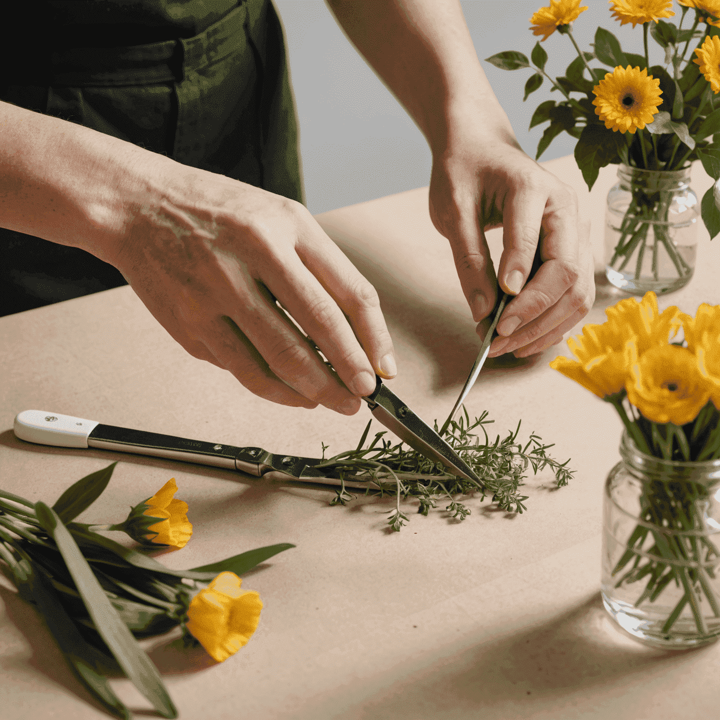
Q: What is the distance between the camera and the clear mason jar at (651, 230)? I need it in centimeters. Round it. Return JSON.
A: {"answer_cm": 89}
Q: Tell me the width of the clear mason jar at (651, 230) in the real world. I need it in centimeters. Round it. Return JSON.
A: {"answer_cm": 7}
